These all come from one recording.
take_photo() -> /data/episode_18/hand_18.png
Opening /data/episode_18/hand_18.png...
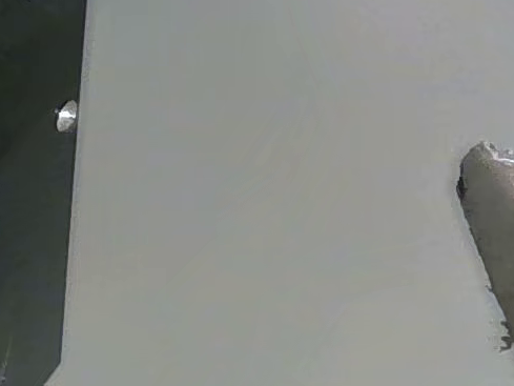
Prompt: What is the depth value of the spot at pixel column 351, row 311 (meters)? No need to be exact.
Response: 0.36 m

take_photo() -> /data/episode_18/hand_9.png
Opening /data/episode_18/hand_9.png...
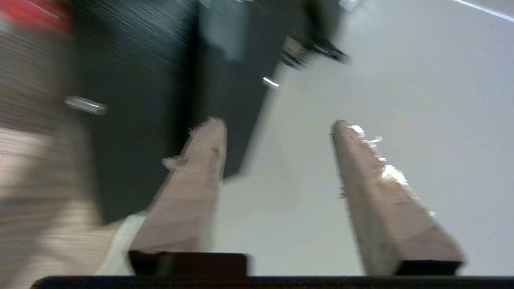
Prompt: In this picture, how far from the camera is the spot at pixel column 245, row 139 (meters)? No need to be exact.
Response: 0.28 m

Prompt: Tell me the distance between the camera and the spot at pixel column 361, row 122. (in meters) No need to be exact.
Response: 0.38 m

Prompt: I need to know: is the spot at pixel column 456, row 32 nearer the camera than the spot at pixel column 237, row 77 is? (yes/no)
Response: no

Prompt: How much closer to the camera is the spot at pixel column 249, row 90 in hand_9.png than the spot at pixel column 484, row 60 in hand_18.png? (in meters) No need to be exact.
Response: 0.09 m

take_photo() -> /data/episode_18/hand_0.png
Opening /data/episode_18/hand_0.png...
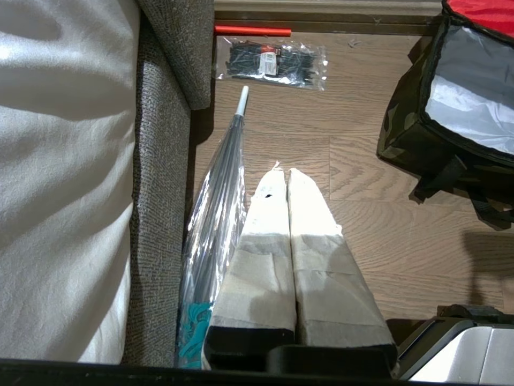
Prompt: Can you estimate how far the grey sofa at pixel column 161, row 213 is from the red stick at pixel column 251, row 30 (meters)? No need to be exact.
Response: 0.49 m

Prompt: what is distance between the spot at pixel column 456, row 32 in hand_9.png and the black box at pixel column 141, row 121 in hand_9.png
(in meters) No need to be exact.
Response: 0.40 m

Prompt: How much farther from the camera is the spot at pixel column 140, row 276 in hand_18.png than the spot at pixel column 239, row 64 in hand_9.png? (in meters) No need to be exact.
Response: 0.16 m

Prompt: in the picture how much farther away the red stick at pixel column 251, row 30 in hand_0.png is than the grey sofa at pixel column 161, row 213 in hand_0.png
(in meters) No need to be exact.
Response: 0.32 m

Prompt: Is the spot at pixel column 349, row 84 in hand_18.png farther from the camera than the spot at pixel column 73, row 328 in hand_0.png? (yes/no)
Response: yes

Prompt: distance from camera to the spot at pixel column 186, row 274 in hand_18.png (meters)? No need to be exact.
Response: 0.37 m

